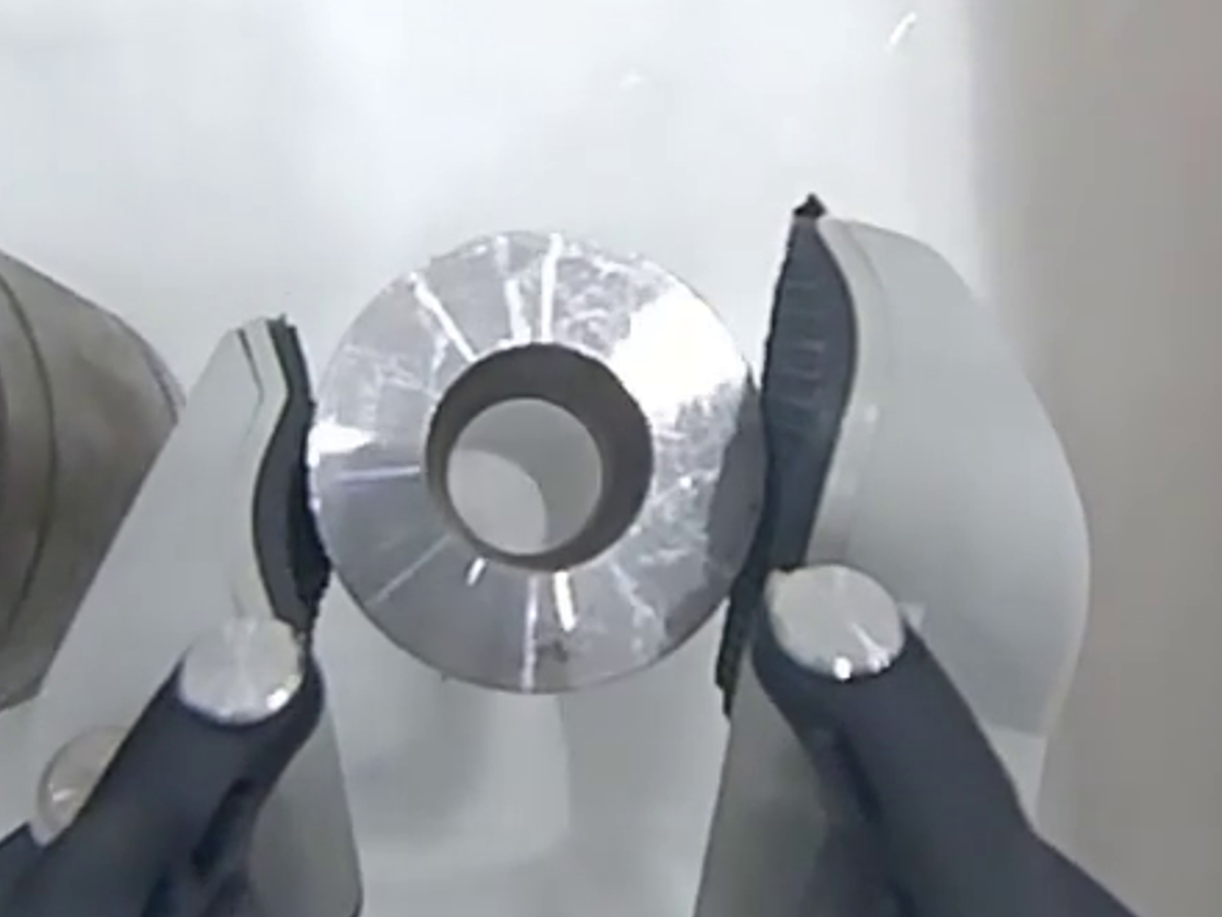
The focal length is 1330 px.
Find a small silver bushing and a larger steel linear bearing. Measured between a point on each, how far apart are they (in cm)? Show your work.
Small silver bushing: pixel (659, 393), depth ≈ 11.3 cm
Larger steel linear bearing: pixel (20, 448), depth ≈ 10.0 cm
Gap in the image plane ≈ 4.9 cm
Depth gap = 11.3 − 10.0 = 1.3 cm
Straight-line distance = √(gap in the image plane² + depth gap²) = √(4.9² + 1.3²) = 5.1 cm
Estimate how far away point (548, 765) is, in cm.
16.2
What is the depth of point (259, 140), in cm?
17.1
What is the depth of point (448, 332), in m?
0.11
